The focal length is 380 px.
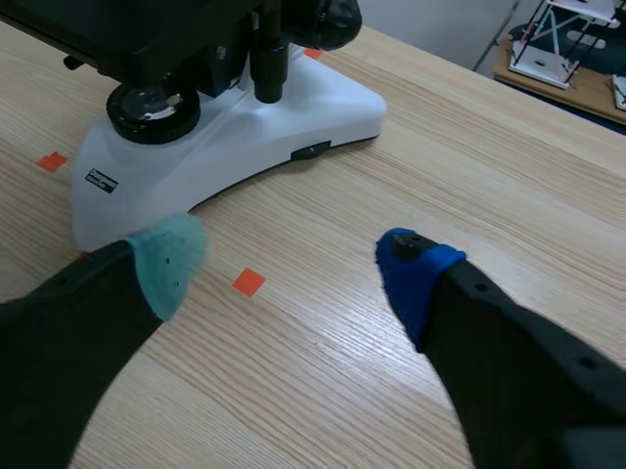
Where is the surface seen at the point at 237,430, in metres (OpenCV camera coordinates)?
(-0.055, 0.132, 0.253)

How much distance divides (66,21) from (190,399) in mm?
226

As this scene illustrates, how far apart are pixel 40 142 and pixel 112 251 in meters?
0.334

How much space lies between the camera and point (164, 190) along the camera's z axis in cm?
27.8

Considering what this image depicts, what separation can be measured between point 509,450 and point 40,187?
1.265 ft

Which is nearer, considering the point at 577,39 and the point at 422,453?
the point at 422,453

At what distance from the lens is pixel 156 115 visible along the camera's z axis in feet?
0.890

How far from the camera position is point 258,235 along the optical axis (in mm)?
331

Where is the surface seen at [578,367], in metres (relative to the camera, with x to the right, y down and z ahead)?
(0.046, 0.024, 0.066)

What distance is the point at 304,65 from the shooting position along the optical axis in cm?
36.7

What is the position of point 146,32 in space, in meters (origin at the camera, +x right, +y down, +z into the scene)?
(-0.073, -0.084, 0.159)

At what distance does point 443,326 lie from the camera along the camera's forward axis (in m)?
0.104

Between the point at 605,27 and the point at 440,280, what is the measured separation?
1.425m

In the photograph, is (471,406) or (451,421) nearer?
(471,406)

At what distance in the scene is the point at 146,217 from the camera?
0.919ft

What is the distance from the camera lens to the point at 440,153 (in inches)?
16.19

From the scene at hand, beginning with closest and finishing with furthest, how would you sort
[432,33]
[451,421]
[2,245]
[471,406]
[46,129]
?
[471,406] → [451,421] → [2,245] → [46,129] → [432,33]

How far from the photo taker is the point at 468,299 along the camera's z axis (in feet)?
0.300

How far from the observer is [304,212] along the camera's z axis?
35.0cm

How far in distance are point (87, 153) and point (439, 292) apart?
0.916ft

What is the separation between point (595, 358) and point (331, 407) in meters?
0.228

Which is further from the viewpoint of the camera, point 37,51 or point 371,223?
point 37,51

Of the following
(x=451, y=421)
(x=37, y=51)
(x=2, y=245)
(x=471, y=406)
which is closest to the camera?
(x=471, y=406)
